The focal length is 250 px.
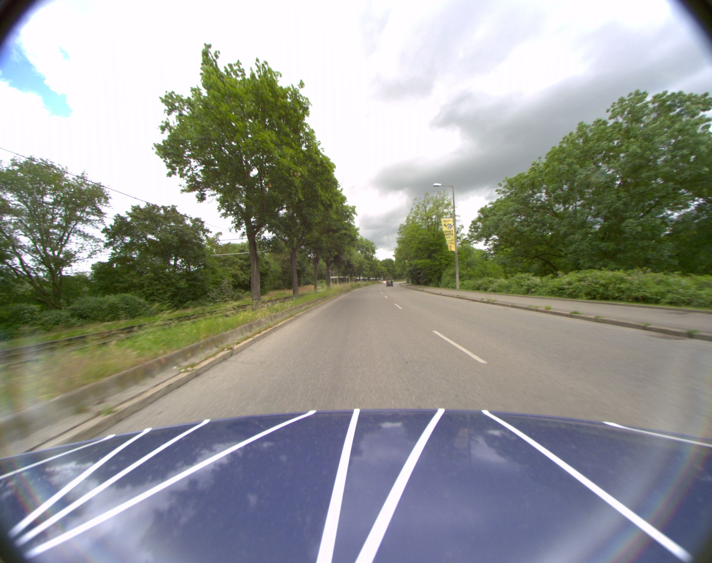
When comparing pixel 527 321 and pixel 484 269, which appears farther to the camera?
pixel 484 269

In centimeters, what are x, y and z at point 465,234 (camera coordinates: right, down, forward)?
(1704, -787, 3946)

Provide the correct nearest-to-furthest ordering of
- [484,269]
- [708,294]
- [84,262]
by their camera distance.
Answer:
[708,294] → [84,262] → [484,269]

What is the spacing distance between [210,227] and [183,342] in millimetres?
30499

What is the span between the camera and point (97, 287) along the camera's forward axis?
74.8 ft

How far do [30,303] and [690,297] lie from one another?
3498cm

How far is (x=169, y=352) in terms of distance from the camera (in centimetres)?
499

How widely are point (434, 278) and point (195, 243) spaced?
106ft

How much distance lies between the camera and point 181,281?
86.3 feet

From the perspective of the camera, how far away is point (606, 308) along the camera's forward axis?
9277 millimetres

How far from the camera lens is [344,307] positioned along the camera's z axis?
16.7m

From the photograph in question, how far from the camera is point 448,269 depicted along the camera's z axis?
34781 millimetres

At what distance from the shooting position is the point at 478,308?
1254 centimetres

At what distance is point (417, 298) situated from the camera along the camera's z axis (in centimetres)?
2025

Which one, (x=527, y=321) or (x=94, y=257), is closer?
(x=527, y=321)

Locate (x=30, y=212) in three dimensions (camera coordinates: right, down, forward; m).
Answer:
(-22.40, -4.89, 17.15)

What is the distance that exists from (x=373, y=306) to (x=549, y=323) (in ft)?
30.1

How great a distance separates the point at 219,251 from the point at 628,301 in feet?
151

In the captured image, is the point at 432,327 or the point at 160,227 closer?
the point at 432,327

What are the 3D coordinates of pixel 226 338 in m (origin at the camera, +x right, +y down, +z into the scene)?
(-3.29, 1.35, 6.26)

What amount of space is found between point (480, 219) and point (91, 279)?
43357 millimetres

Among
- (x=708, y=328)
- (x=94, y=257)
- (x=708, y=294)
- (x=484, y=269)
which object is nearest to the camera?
(x=708, y=328)

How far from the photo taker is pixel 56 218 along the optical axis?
1917 cm
